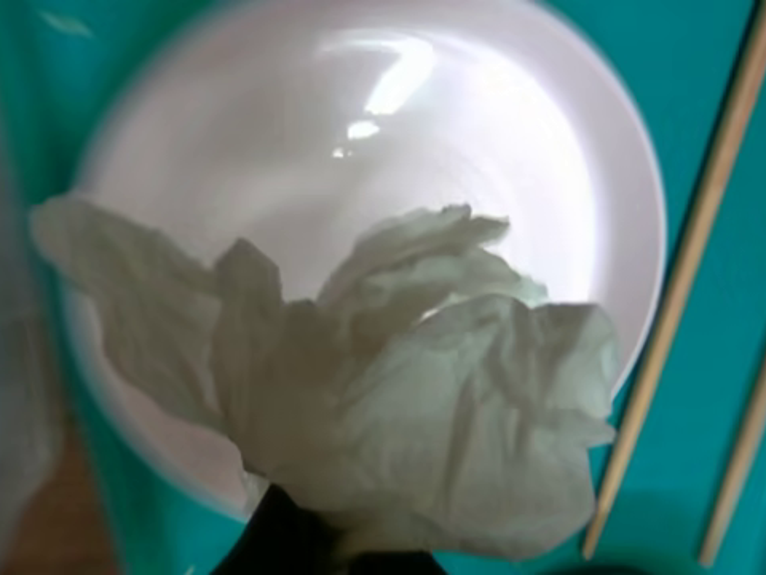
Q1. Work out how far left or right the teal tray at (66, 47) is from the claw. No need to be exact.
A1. For the teal tray: 8 cm to the left.

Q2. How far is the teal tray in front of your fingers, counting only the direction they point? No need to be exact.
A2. Looks like 9 cm.

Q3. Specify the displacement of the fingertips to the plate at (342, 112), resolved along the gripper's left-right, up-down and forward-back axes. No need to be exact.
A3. You'd move 0 cm to the right, 5 cm up and 10 cm forward.

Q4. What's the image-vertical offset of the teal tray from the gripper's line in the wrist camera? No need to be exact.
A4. Go 7 cm up.

